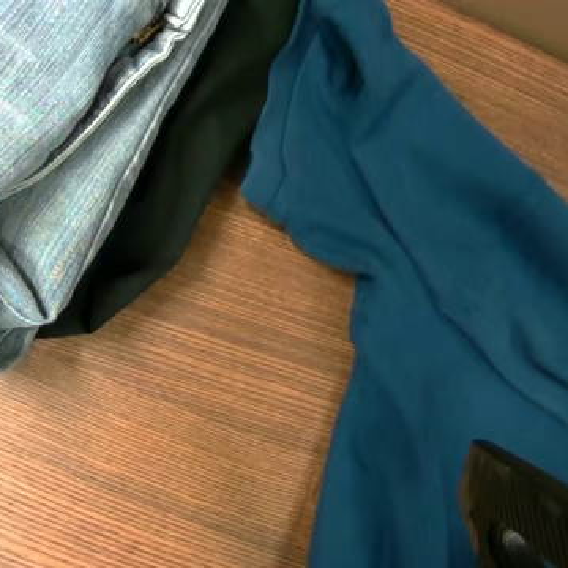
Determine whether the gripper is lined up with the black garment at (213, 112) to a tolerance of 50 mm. yes
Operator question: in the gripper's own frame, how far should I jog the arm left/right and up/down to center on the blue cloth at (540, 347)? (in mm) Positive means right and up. [183, -85]
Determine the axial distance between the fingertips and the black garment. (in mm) 187
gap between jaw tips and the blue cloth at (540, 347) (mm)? 264
